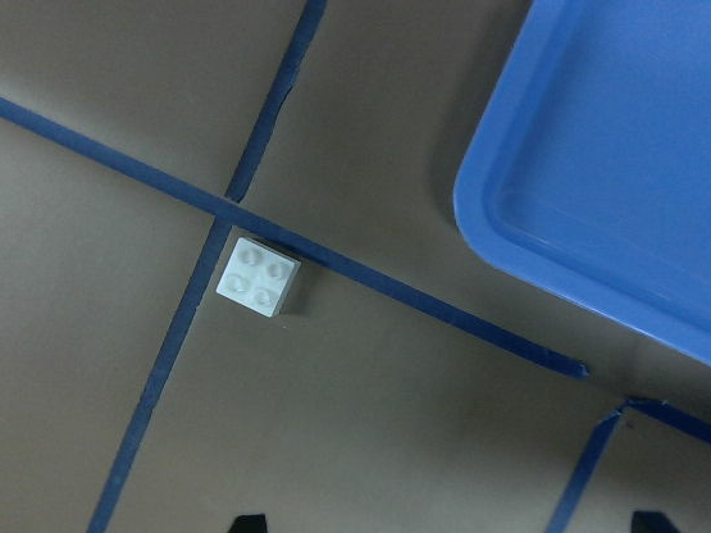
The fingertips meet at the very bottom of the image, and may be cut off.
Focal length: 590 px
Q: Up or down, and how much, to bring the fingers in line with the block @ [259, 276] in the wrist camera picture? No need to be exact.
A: up 0.06 m
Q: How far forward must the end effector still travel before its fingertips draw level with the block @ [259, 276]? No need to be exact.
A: about 0.15 m
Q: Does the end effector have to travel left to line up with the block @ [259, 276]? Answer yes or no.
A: yes
